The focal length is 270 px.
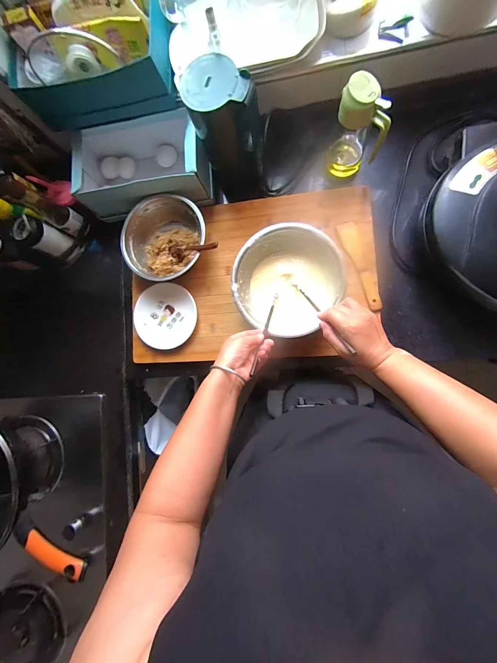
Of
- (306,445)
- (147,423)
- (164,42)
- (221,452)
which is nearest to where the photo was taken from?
(306,445)

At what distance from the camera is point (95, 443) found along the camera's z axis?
729 millimetres

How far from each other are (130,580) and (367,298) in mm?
553

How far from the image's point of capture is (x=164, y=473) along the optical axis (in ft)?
1.142

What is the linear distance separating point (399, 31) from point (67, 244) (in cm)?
76.8

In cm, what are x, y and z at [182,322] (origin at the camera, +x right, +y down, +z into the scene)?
(-15.2, -2.2, 61.0)

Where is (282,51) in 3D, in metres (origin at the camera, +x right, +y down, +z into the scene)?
(0.059, -0.491, 0.466)

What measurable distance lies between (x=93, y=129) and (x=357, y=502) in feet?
2.559

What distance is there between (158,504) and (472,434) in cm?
38.8

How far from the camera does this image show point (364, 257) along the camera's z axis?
55.4cm

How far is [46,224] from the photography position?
585 mm

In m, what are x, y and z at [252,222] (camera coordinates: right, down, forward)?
(0.010, -0.251, 0.614)

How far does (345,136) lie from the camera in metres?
0.524

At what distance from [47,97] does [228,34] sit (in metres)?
0.351

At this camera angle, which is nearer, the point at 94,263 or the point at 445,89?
the point at 445,89

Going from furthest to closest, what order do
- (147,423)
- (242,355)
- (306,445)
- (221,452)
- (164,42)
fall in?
(147,423) > (164,42) > (242,355) > (221,452) > (306,445)

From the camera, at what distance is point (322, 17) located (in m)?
0.450

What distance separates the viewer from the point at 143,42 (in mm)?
434

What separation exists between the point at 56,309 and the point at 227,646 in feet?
2.481

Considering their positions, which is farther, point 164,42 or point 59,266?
point 59,266

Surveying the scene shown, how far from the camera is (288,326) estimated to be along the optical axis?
1.820ft

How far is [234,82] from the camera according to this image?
0.417 metres

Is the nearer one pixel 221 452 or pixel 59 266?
pixel 221 452
